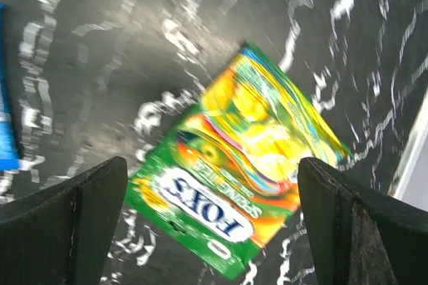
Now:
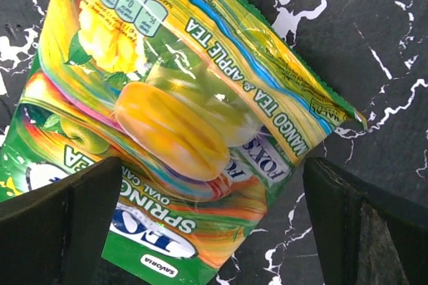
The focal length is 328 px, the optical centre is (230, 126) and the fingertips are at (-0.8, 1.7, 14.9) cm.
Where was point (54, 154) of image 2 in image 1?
[189, 163]
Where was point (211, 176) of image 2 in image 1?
[281, 178]
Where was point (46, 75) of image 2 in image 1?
[205, 116]
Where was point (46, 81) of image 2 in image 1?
[204, 120]
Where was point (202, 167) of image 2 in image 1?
[279, 173]
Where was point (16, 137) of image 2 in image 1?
[166, 150]
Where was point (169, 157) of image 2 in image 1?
[262, 166]
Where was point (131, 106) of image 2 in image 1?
[253, 136]
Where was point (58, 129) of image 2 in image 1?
[198, 147]
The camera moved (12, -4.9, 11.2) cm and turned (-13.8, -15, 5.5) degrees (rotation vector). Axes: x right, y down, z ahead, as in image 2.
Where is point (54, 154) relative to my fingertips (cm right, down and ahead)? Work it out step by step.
Match in image 1: (189, 163)
Lens distortion: small
With the camera's turn undone = (189, 163) rotated by (13.8, 15, -5.5) degrees = (276, 83)
Disparity in x = 276 − 54 = 222 px
Pixels from centre = 276 − 230 = 46 px
Depth = (focal length × move right − pixels from centre × move ahead) ÷ disparity = (328 × 12 − 46 × 11.2) ÷ 222 = (3936 − 515.2) ÷ 222 = 3420.8 ÷ 222 = 15.4 cm
Right of the camera ≈ -8.4 cm
Down from the camera ≈ 1.4 cm
Offset = (right, down, depth) − fingertips = (-8.4, 1.4, 15.4) − (-0.8, 1.7, 14.9) = (-7.6, -0.3, 0.5) cm
Would closing now pinch that exact spot? no
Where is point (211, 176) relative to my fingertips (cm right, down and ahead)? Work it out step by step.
Match in image 1: (281, 178)
Lens distortion: small
With the camera's turn undone = (281, 178) rotated by (13.8, 15, -5.5) degrees = (376, 89)
Disparity in x = 376 − 211 = 165 px
Pixels from centre = 376 − 230 = 146 px
Depth = (focal length × move right − pixels from centre × move ahead) ÷ disparity = (328 × 12 − 146 × 11.2) ÷ 165 = (3936 − 1635.2) ÷ 165 = 2300.8 ÷ 165 = 13.9 cm
Right of the camera = (x − centre x) × depth ÷ focal length = (211 − 230) × 13.9 ÷ 328 = -0.8 cm
Down from the camera = (y − centre y) × depth ÷ focal length = (176 − 126) × 13.9 ÷ 328 = 2.1 cm
Offset = (right, down, depth) − fingertips = (-0.8, 2.1, 13.9) − (-0.8, 1.7, 14.9) = (0.0, 0.4, -1.0) cm
Would closing now pinch that exact spot? yes
